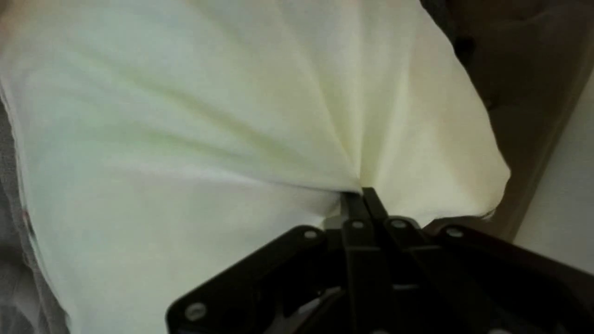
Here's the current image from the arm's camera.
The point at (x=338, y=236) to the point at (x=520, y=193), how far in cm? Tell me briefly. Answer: It's about 53.1 cm.
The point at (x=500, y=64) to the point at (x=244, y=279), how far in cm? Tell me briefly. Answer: It's about 58.6 cm.
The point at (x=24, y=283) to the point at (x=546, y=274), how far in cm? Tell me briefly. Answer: It's about 55.5 cm.
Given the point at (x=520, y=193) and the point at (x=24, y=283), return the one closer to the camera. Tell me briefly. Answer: The nearer one is the point at (x=24, y=283).
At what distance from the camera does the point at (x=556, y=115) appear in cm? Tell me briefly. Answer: 50.7 cm, roughly.
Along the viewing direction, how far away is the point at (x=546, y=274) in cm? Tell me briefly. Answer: It's roughly 9.8 cm from the lens.
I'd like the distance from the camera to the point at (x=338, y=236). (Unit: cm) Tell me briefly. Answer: Roughly 12.8 cm from the viewpoint.
